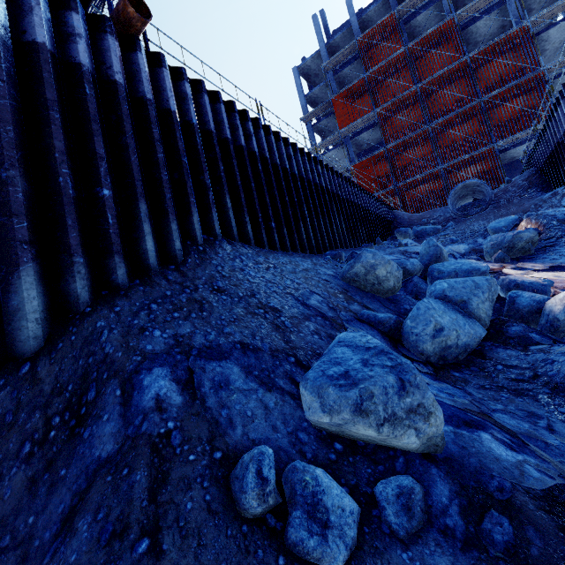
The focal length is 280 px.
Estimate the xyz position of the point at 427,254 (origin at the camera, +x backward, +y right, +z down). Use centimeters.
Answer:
(-835, 429, -82)

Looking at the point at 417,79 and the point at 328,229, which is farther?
the point at 417,79

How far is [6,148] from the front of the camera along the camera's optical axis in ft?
10.6

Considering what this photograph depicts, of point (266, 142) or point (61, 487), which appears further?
point (266, 142)

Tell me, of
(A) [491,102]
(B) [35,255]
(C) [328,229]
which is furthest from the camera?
(A) [491,102]

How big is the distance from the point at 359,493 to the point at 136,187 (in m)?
4.79

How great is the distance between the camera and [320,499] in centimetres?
188

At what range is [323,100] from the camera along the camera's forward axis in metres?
36.4

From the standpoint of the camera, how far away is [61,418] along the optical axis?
8.59 feet

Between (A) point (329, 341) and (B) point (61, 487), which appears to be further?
(A) point (329, 341)

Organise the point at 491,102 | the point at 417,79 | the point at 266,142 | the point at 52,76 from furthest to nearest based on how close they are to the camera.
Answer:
the point at 417,79
the point at 491,102
the point at 266,142
the point at 52,76

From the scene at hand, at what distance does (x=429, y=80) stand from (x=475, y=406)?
105 ft

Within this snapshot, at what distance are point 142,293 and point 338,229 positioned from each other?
27.9 feet

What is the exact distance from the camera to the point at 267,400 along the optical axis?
2773mm

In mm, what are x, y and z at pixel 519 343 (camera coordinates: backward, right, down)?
(-4297, 3605, 933)

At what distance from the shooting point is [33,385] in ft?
9.20

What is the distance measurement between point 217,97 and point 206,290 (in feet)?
17.0

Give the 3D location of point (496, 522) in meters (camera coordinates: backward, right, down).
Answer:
(-1.78, 1.35, 1.51)

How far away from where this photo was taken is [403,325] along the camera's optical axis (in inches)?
170

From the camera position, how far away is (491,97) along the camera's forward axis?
77.4 feet

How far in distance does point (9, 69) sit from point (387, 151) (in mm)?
29825

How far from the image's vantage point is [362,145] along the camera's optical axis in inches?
1335

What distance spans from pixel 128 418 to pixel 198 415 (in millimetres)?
610
